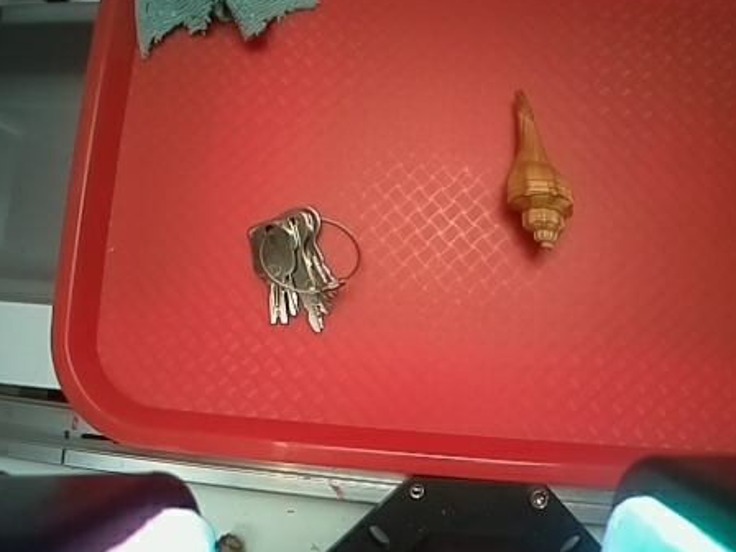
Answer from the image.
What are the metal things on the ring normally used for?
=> Opening and closing locks
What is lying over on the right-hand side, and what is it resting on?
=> A brownish-orange spiral shell is resting on the red tray.
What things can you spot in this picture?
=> I can see a bunch of keys on a ring, a spiral shell and a teal cloth on a red tray.
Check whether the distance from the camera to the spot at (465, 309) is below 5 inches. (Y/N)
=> N.
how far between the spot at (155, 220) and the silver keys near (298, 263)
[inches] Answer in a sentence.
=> A string stretched from the spot at (155, 220) to the silver keys near (298, 263) would measure 3.4 inches.
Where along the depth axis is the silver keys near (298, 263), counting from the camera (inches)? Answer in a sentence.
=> The z-distance from the camera to the silver keys near (298, 263) is 11.1 inches.
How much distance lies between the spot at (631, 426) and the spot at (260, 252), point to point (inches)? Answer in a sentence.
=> The straight-line distance between the spot at (631, 426) and the spot at (260, 252) is 8.4 inches.
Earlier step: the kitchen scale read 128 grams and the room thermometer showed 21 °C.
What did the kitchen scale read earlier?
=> 128 grams
